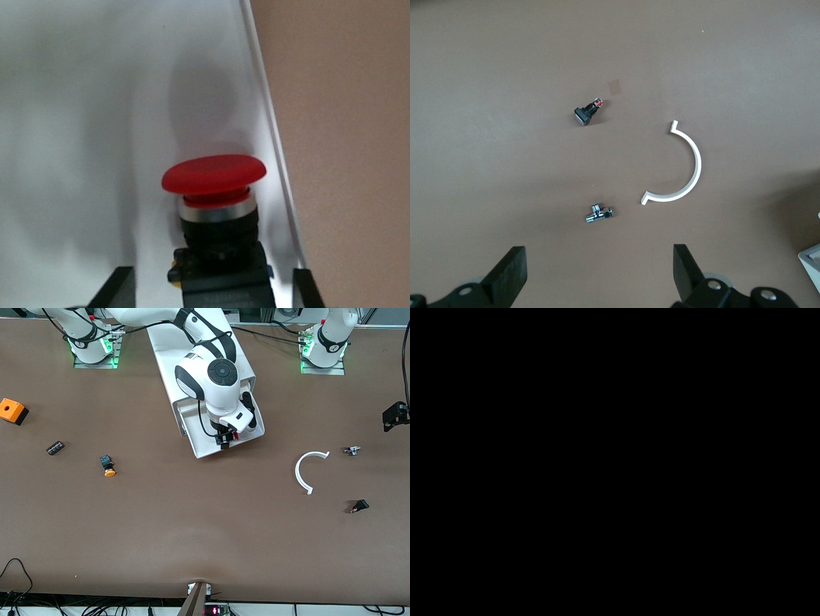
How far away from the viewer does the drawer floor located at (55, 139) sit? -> Around 17.1 centimetres.
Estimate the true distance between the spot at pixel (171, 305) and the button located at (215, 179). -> Around 7.6 centimetres.
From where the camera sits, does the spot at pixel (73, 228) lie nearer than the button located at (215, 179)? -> Nope.
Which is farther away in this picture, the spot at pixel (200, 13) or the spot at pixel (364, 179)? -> The spot at pixel (364, 179).
